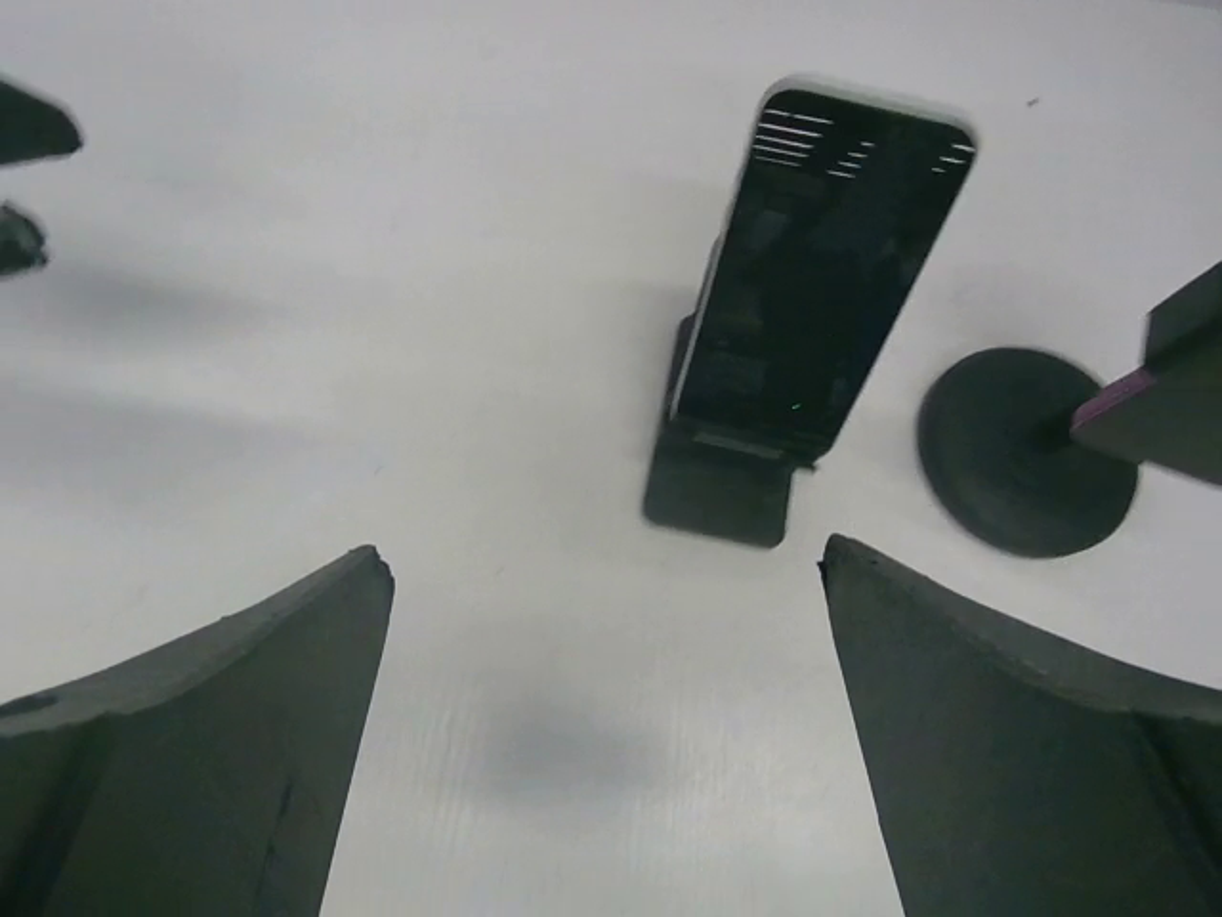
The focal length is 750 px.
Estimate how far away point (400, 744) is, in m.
0.32
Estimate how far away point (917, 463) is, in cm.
38.1
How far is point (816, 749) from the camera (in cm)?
33.3
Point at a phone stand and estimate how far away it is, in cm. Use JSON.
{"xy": [715, 491], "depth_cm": 36.2}
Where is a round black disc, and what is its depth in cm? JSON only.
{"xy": [1007, 472], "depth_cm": 36.7}
